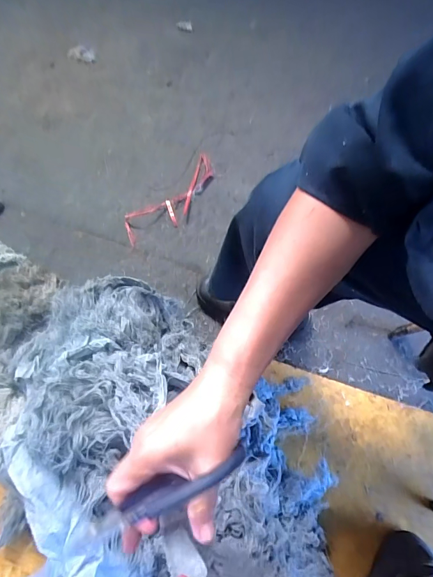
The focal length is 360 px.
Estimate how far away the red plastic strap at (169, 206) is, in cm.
95.9
